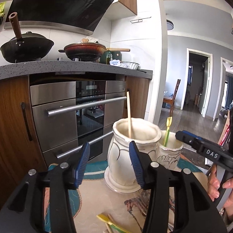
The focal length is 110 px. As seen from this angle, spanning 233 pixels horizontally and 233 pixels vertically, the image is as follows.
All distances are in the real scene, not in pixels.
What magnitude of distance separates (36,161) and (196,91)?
203.78 inches

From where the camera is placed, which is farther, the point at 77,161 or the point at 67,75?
the point at 67,75

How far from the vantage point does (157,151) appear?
194mm

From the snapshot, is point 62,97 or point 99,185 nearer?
point 99,185

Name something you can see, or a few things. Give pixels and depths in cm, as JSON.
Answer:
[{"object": "tall pot", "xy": [124, 154], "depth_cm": 16.5}, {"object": "quilted cloth", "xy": [92, 195], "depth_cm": 19.0}]

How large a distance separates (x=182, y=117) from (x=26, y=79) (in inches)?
118.19

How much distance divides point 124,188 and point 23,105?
391 millimetres

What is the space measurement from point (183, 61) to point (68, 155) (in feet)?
12.375

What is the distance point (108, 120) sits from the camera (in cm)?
71.7

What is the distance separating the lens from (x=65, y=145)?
49.0 centimetres

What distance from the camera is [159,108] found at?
1223 millimetres

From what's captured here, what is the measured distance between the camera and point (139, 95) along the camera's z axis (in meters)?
0.960

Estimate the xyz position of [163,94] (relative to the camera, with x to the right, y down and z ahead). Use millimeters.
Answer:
(563, -256, 1227)

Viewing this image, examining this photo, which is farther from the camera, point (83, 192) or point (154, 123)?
point (154, 123)

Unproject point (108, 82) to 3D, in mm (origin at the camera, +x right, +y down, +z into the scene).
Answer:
(-46, -193, 602)

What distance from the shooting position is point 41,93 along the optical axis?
0.333 m

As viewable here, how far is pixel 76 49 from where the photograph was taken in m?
0.609

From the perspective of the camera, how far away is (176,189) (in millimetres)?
65
